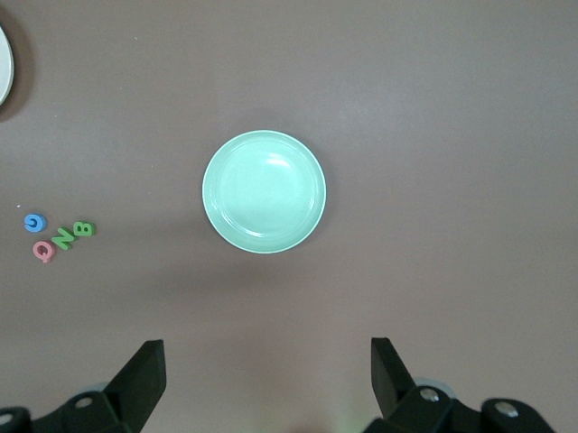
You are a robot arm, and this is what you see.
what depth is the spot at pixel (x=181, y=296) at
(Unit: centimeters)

Roughly 61.6 cm

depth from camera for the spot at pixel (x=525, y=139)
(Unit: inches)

Roughly 22.1 in

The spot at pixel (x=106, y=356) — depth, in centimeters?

Roughly 63.8 cm

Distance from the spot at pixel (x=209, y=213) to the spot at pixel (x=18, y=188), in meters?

Roughly 0.335 m

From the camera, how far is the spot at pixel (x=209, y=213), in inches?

Roughly 22.2 in

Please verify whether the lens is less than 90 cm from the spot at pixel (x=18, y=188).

Yes

